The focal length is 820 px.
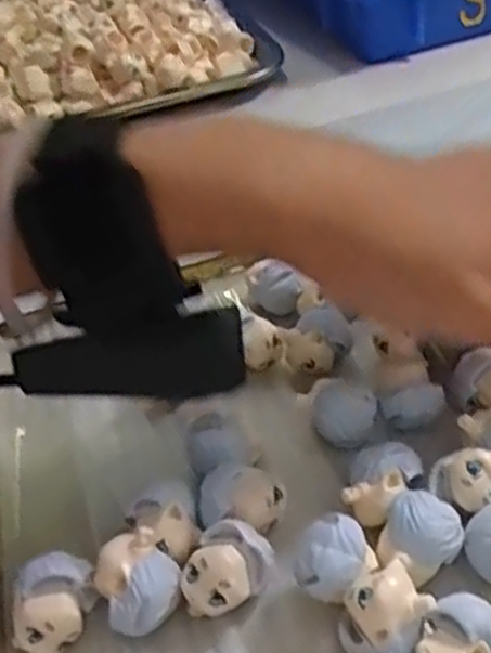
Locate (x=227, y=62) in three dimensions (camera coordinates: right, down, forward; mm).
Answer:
(-12, -177, 550)

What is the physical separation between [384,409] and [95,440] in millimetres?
112

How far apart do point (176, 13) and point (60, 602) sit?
441mm

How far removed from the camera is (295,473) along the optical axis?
11.85 inches

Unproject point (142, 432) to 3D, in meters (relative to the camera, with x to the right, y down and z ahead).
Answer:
(-0.038, 0.040, 0.324)

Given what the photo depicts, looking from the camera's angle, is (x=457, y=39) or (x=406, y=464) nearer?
(x=406, y=464)

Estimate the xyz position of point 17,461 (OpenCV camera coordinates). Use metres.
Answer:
(-0.083, 0.050, 0.319)

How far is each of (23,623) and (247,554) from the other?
2.62 inches

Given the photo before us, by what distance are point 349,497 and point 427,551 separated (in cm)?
3.2

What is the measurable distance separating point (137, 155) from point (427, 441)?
0.147 metres

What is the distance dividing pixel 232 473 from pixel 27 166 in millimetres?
114

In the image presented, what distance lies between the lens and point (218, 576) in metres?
0.243

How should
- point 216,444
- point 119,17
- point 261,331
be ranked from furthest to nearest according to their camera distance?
point 119,17
point 261,331
point 216,444

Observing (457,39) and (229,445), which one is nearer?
(229,445)

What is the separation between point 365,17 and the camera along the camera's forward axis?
1.771 ft

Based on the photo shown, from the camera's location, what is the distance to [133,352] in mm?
270

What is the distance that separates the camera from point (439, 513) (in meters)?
0.245

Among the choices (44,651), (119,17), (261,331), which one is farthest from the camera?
(119,17)

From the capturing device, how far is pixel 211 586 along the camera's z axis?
244 millimetres

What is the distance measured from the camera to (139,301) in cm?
26.0

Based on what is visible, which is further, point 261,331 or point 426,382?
point 261,331

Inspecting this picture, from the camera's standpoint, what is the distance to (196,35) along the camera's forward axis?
54.4cm

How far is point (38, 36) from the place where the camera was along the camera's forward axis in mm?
544
